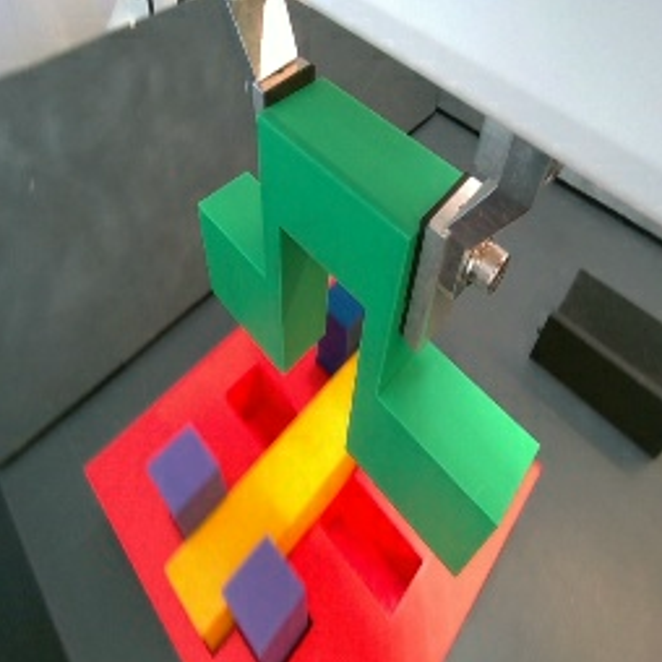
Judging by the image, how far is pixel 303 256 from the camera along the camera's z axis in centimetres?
17.3

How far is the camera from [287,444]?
264mm

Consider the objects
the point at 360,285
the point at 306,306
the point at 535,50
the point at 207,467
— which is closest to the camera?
the point at 535,50

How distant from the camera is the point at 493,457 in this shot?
0.469 feet

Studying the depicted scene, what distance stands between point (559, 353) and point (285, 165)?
1.112 ft

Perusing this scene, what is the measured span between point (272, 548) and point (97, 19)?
83.2cm

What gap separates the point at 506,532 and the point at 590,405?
0.174 m

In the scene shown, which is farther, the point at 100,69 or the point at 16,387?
the point at 100,69

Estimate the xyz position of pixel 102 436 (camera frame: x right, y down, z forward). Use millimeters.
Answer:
(-201, 70, 353)

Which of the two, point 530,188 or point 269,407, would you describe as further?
point 269,407

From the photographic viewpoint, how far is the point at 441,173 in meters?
0.123

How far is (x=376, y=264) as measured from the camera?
121 mm

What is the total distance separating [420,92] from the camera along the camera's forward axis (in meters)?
0.611

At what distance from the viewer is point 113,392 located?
376 millimetres

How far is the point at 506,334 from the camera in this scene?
1.382 feet

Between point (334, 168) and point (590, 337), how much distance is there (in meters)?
0.329

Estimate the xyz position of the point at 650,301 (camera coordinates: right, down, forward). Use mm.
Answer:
(350, -25, 450)

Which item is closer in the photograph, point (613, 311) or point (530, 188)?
point (530, 188)

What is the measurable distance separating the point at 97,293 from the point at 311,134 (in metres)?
0.320

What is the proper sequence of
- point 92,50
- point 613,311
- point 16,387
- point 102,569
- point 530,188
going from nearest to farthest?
point 530,188 < point 102,569 < point 16,387 < point 92,50 < point 613,311

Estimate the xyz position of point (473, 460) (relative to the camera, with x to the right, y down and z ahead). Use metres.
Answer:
(0.049, 0.034, 0.141)

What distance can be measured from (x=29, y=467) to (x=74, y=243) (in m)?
0.150

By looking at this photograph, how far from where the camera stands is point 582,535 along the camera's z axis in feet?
1.057
